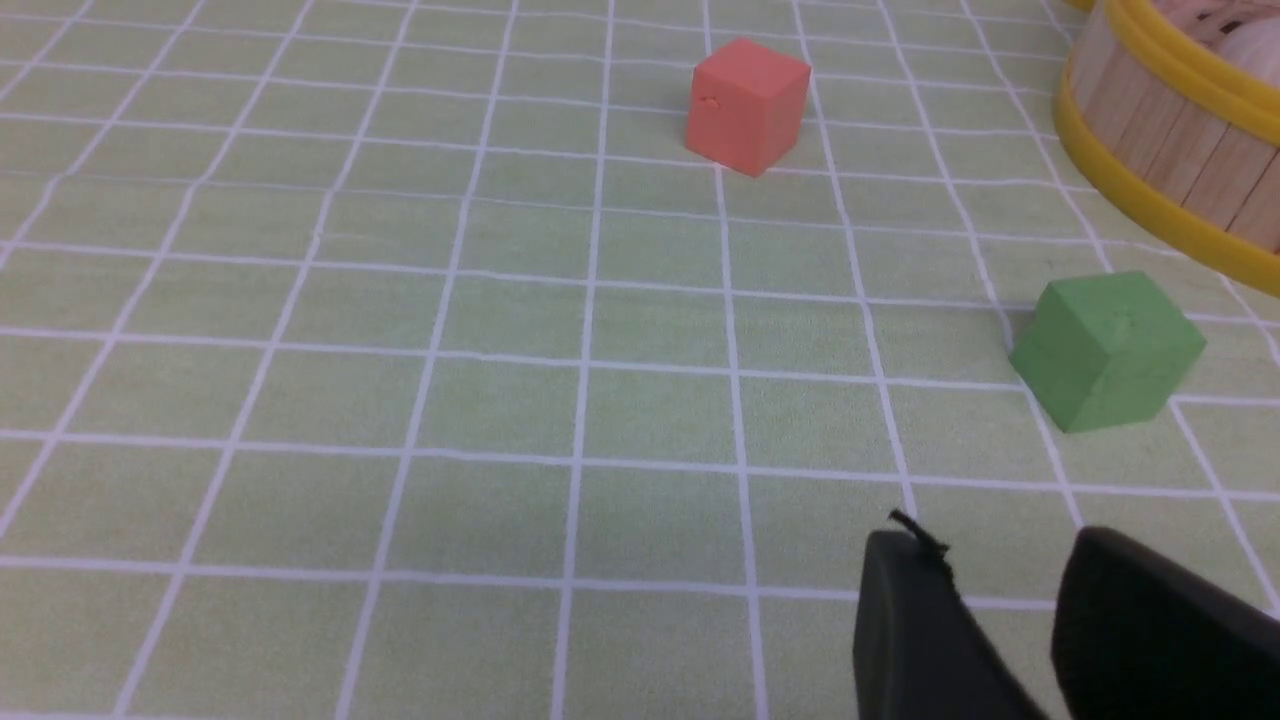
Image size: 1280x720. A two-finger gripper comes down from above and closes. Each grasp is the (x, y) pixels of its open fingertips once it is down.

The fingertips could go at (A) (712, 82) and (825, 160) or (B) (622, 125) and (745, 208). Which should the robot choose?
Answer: A

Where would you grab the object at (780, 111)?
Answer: [[685, 105], [802, 156]]

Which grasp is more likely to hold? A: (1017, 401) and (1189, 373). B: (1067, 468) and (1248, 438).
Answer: A

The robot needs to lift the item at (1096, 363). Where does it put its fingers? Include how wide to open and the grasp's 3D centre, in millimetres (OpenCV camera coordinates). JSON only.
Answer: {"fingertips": [[998, 297], [1178, 462]], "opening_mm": 78, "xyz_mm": [139, 0, 289]}

